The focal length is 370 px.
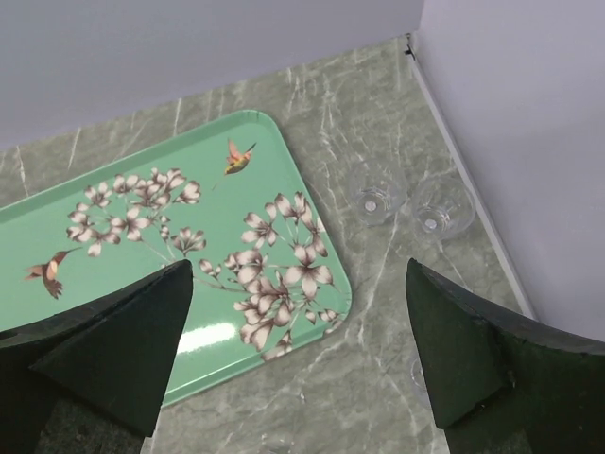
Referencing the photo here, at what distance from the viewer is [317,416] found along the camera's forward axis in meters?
0.393

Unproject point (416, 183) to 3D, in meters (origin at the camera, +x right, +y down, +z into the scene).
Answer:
(0.133, -0.052, 0.464)

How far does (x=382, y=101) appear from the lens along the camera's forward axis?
504mm

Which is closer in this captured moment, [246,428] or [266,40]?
[246,428]

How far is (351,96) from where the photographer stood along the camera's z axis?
0.510 metres

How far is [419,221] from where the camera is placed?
448mm

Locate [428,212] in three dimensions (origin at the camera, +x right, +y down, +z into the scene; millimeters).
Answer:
(145, -15, 451)

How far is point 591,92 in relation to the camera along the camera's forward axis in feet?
0.941

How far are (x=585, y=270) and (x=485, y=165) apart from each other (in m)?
0.170

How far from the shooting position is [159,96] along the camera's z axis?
0.523m

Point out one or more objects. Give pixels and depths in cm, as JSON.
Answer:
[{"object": "tray", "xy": [208, 148], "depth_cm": 49.6}]

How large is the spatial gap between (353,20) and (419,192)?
0.811 feet

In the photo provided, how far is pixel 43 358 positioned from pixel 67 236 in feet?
1.574

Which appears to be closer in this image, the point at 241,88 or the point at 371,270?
the point at 371,270

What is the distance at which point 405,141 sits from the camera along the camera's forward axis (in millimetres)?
483

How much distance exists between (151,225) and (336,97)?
29.7 cm

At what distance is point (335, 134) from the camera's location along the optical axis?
1.619 feet

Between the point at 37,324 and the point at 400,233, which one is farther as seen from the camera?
the point at 400,233
